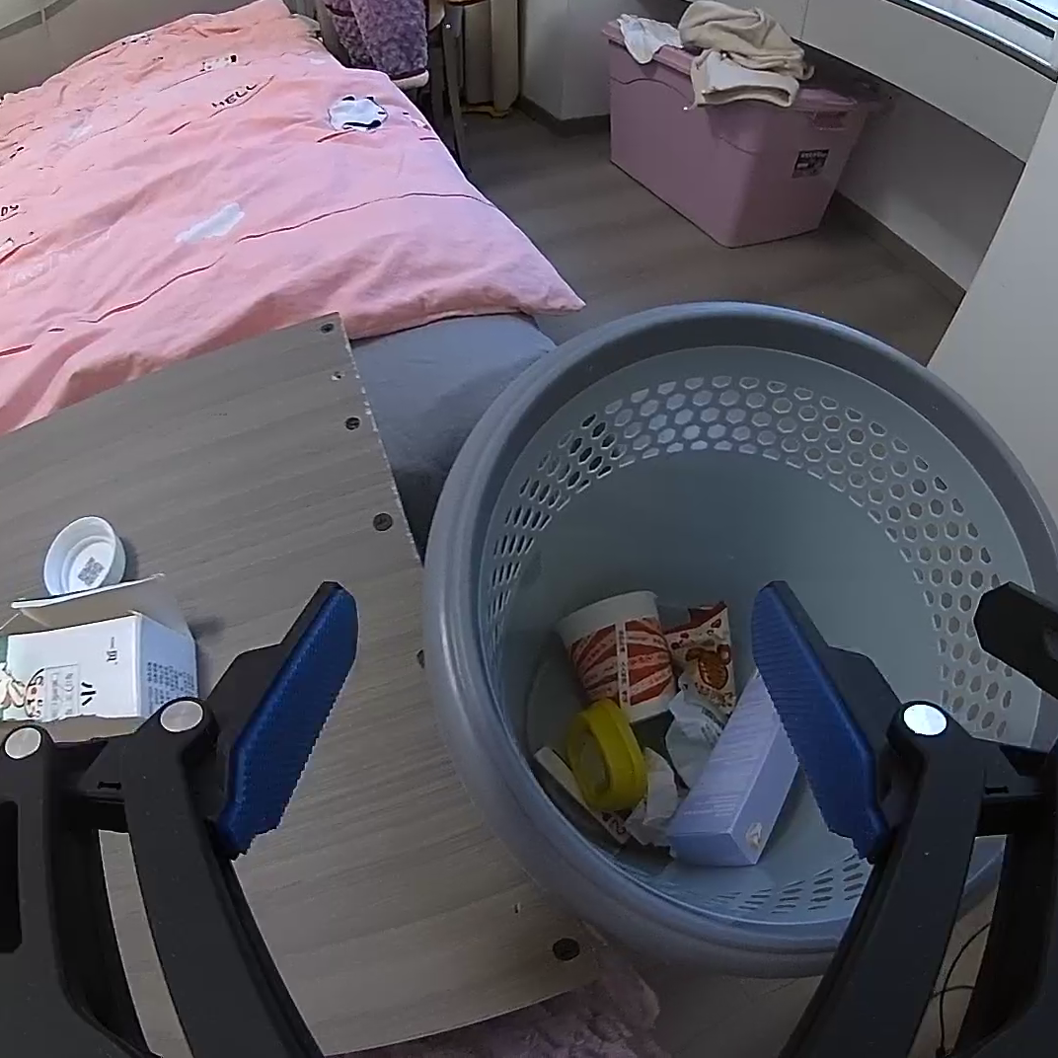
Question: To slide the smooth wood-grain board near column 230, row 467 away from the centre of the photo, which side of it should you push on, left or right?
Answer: Right.

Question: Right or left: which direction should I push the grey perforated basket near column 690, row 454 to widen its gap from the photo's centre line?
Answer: Right.

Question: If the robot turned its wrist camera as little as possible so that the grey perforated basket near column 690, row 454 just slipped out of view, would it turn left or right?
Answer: Left.

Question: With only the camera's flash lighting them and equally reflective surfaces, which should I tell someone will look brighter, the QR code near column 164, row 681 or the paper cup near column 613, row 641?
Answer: The QR code.

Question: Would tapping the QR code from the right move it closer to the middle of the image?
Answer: No.

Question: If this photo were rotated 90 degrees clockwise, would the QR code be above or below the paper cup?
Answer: Above.

